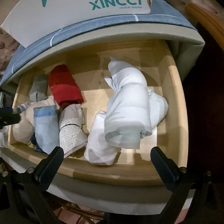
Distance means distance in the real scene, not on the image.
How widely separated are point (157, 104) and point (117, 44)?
0.18 m

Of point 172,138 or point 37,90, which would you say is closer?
point 172,138

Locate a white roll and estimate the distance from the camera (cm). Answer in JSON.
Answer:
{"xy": [101, 146], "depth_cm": 15.5}

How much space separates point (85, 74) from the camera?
0.26 m

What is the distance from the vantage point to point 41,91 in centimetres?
24.7

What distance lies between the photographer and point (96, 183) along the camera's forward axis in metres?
0.12

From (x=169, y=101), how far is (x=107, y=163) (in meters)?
0.15

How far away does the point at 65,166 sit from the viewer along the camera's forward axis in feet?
0.47

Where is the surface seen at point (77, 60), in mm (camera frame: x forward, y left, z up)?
(279, 99, 154)

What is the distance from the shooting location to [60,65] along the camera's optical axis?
0.23 metres

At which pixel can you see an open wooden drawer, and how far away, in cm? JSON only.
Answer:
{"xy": [169, 96], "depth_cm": 16.2}

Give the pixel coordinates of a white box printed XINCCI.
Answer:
(66, 15)

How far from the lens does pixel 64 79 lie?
22.4cm

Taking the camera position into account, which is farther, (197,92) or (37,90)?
(37,90)

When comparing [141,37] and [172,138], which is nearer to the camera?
[141,37]

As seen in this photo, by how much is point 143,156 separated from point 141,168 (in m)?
0.03

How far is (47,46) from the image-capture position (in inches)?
4.70

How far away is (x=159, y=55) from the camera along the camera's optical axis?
0.19 metres

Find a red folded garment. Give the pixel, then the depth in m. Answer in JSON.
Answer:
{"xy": [64, 85], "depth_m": 0.214}

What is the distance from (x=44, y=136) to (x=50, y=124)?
0.03 metres

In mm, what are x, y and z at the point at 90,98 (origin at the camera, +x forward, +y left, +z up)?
(237, 48, 32)
